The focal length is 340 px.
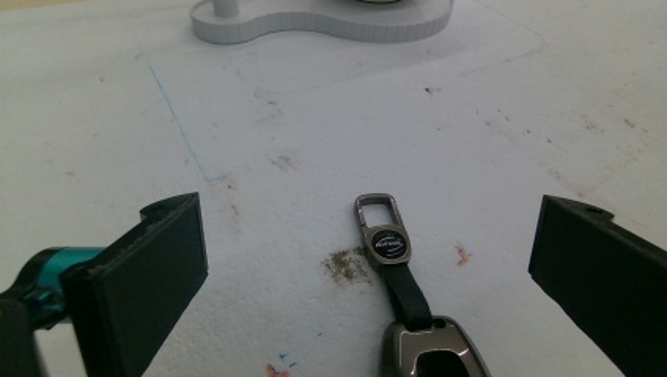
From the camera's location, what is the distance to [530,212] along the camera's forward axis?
18.5cm

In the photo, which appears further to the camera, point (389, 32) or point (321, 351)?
point (389, 32)

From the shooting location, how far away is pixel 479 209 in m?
0.184

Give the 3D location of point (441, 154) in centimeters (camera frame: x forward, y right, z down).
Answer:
(20.9, 6.6, -2.1)

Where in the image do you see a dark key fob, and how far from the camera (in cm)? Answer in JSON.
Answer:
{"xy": [428, 354], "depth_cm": 11.7}

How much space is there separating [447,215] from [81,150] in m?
0.206

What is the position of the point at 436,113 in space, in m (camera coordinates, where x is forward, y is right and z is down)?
(0.236, 0.071, -0.052)

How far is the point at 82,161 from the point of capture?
186 millimetres

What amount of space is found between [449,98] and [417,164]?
77mm

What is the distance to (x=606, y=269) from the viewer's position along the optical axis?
0.072 metres

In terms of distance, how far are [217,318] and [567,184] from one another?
0.667 feet

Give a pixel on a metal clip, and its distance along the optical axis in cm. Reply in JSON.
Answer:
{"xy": [375, 208], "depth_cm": 17.9}

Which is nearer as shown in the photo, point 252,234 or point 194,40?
point 252,234

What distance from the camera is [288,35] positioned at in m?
0.292

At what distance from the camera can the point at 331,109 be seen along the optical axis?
0.757 ft

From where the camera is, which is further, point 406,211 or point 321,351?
point 406,211

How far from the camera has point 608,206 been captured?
0.192 m

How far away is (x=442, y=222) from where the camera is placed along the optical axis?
0.579 ft

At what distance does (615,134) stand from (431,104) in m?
0.129
